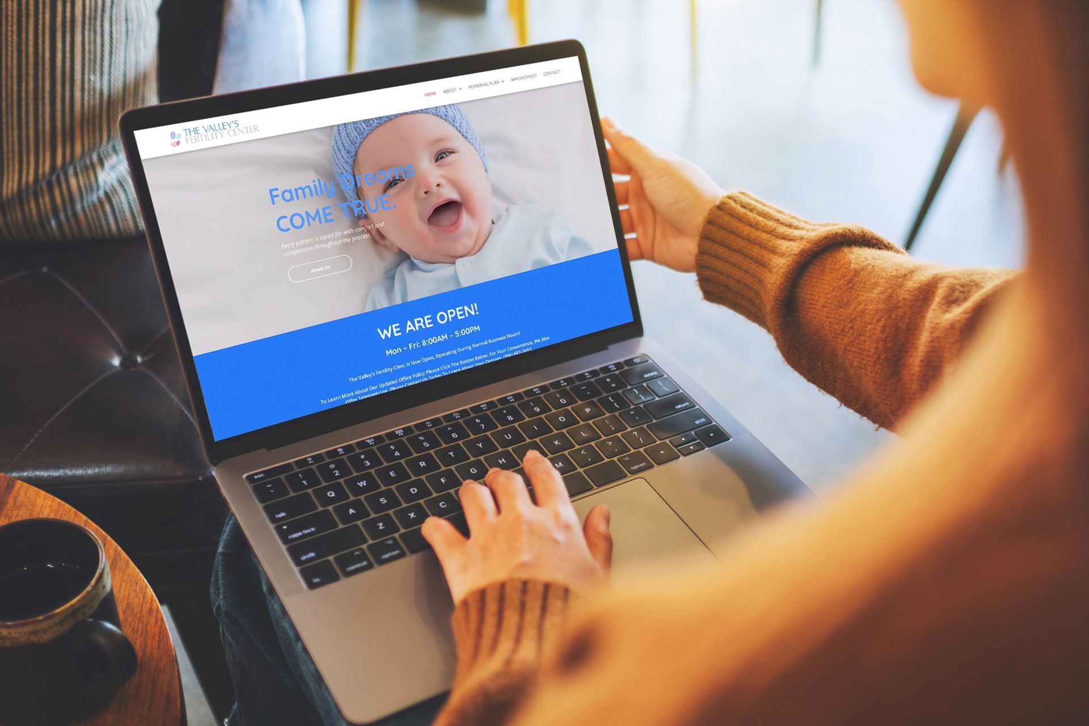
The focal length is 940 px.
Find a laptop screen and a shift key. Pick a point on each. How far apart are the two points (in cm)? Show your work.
Laptop screen: pixel (383, 236), depth ≈ 58.7 cm
Shift key: pixel (679, 423), depth ≈ 60.3 cm
Gap across the image ≈ 22.0 cm
Depth gap = 60.3 - 58.7 = 1.6 cm
Distance = sqrt(gap across the image^2 + depth gap^2) = sqrt(22.0^2 + 1.6^2) = 22.1 cm
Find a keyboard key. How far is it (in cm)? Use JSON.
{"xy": [326, 545], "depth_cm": 51.3}
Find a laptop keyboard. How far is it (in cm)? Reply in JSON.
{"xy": [468, 444], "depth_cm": 57.3}
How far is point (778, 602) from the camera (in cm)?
27.6
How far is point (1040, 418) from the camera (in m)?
0.272
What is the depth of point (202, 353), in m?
0.548
